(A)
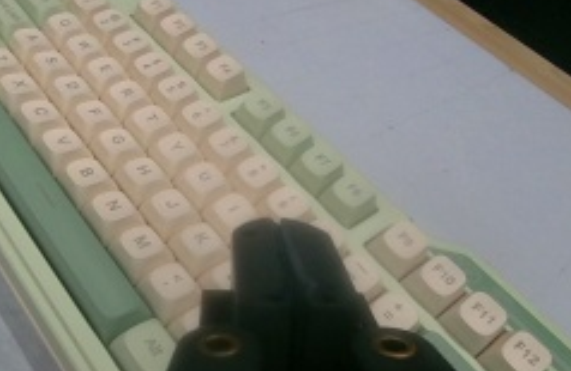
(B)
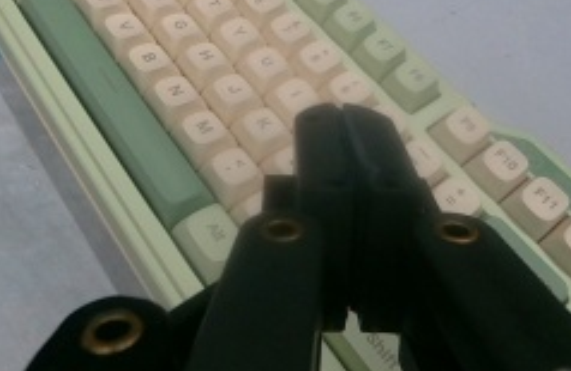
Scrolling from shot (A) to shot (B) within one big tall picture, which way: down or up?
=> Down.
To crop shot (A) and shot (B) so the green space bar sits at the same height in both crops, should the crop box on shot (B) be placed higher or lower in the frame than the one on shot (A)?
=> Higher.
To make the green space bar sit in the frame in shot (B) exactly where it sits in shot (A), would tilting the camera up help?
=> Yes.
